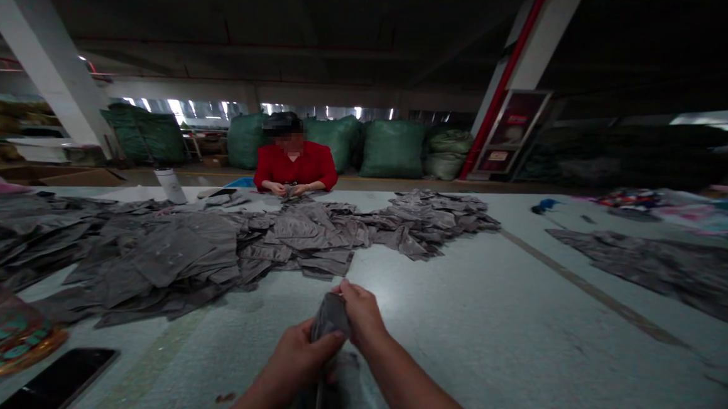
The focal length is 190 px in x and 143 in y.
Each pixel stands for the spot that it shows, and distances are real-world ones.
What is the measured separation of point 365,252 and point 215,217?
0.457 m

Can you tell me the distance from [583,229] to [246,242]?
1.387 metres

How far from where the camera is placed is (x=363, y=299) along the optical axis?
312 millimetres

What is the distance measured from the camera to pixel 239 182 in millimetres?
2004

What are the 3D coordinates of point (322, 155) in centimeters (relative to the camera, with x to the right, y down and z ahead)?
(-25.9, -40.3, 115.2)

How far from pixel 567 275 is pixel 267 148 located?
1.415 meters

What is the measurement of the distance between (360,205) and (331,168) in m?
0.395

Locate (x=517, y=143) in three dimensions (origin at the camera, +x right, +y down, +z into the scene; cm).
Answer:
(368.4, -197.9, 500.2)

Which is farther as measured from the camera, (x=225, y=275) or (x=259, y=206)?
(x=259, y=206)

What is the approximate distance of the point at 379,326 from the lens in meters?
0.278

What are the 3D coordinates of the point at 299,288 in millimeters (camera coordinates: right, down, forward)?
(-154, 267, 450)

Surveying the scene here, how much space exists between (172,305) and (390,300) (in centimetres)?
45.8

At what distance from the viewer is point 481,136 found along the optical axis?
4.557 m

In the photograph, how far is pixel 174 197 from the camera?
0.857 metres

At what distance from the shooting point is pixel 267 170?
1111 millimetres

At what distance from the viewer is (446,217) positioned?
77.4cm

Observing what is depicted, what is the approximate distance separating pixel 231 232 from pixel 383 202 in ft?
2.618

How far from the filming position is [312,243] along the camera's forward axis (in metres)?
0.577

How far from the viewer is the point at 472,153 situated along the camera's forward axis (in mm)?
4795
